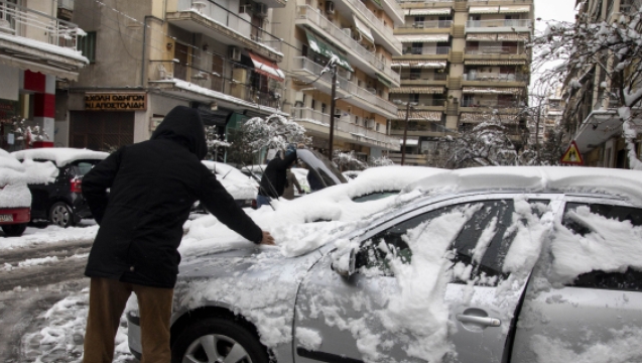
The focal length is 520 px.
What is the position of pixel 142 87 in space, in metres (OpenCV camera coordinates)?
(-7.52, -3.96, 21.91)

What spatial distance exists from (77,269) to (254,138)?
60.9ft

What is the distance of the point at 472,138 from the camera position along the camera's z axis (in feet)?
96.2

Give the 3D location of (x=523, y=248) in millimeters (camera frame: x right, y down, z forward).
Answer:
(1019, 339, 2657)

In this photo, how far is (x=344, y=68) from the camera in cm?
3881

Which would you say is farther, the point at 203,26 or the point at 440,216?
the point at 203,26

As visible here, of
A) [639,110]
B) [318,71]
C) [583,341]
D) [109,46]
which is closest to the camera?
[583,341]

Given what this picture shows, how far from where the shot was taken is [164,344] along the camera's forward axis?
2.86 m

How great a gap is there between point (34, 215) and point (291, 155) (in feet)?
20.4

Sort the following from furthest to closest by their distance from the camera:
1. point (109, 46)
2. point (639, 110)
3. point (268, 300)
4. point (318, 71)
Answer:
point (318, 71) → point (109, 46) → point (639, 110) → point (268, 300)

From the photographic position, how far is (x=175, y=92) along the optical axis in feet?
72.6

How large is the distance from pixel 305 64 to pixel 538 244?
32.2m

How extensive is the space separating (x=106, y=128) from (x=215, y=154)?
16.2 feet

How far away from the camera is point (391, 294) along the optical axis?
8.92 ft

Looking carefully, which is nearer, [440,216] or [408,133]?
[440,216]

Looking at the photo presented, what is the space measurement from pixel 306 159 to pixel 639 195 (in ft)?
17.5

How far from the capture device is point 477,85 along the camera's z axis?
60.4 metres

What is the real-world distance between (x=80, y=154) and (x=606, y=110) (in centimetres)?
1584

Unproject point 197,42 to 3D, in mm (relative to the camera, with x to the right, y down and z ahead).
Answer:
(-5840, -6509, 24631)

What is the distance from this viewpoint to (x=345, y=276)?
2809mm

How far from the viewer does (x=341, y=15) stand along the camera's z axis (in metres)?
41.0

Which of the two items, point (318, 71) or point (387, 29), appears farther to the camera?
point (387, 29)

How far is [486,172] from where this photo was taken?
3.01 m
